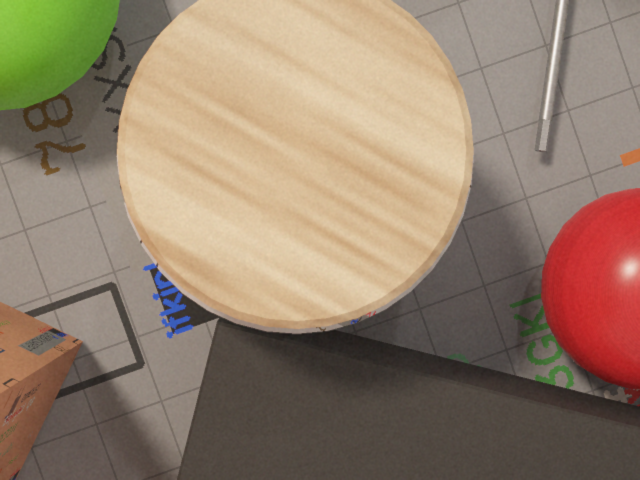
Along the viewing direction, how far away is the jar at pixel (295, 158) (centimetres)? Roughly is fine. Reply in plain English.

Maybe 21 cm.

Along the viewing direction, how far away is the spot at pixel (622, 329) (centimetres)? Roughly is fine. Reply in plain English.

Maybe 27 cm.

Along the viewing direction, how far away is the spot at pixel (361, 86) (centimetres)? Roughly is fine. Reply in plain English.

Maybe 21 cm.

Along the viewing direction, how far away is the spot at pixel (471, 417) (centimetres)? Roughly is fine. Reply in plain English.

Maybe 27 cm.

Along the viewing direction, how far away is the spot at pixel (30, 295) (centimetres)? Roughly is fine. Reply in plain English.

Maybe 31 cm.

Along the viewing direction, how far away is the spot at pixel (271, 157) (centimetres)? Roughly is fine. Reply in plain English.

Maybe 21 cm.

